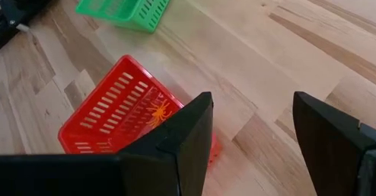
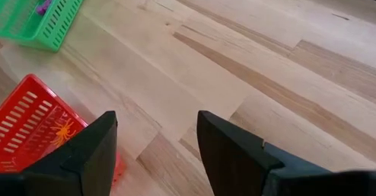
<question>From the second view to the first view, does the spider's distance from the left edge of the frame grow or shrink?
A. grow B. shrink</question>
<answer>A</answer>
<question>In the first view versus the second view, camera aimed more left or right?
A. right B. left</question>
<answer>B</answer>
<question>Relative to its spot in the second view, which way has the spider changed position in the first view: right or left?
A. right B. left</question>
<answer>A</answer>
